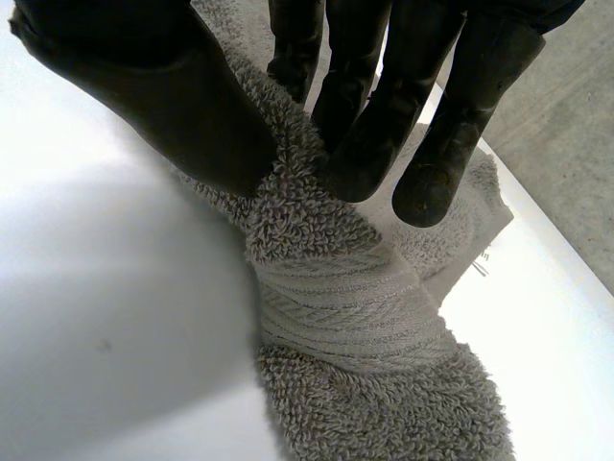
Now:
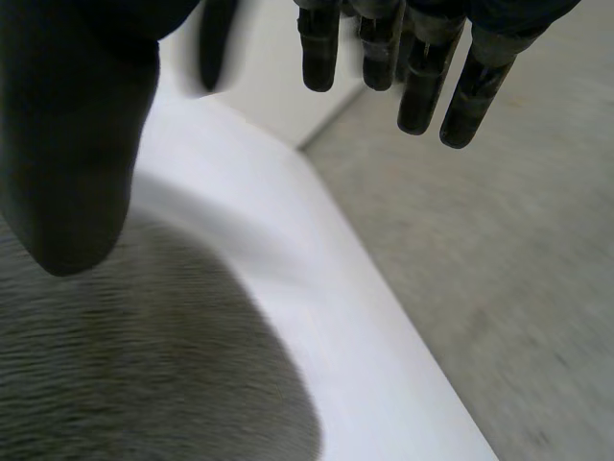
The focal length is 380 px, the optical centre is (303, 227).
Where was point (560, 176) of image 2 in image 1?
out of view
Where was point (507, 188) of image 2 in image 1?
out of view
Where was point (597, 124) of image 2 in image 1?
out of view
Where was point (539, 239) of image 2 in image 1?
out of view
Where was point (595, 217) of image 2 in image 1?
out of view
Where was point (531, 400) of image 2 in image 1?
out of view
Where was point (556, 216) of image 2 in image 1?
out of view
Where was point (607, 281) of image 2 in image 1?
out of view
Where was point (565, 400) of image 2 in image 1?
out of view
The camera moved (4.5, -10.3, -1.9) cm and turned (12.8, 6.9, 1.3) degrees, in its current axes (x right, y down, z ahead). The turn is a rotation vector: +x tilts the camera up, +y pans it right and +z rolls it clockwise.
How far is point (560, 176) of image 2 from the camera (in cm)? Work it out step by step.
In image 1: out of view, so can't triangulate
Estimated depth: about 59.1 cm
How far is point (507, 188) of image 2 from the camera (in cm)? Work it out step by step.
In image 1: out of view, so can't triangulate
Estimated depth: about 63.8 cm
